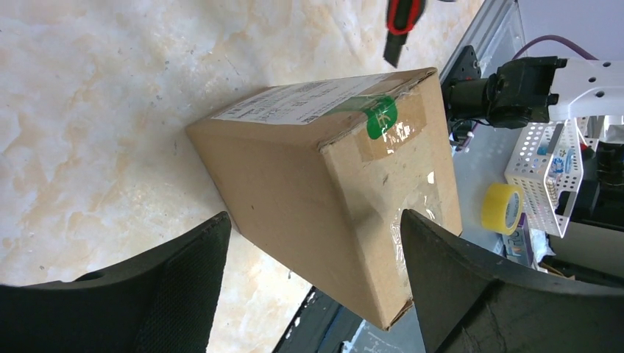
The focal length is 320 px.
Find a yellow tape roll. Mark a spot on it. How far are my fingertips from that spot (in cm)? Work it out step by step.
Where the fingertips would meet: at (317, 218), depth ≈ 14.9 cm
Yellow tape roll: at (501, 209), depth ≈ 64.3 cm
Ahead = object depth − fingertip depth = 64.3 − 14.9 = 49.4 cm
Right of the fingertips ≈ 37.5 cm
Down from the fingertips ≈ 4.9 cm
Total distance = √(ahead² + right² + down²) = √(49.4² + 37.5² + 4.9²) = 62.2 cm
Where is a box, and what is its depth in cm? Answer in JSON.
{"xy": [326, 152], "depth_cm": 12.7}
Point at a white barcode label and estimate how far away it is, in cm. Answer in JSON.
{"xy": [293, 113], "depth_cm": 17.9}
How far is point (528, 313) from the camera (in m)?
0.061
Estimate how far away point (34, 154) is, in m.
0.204
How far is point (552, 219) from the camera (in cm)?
74.4
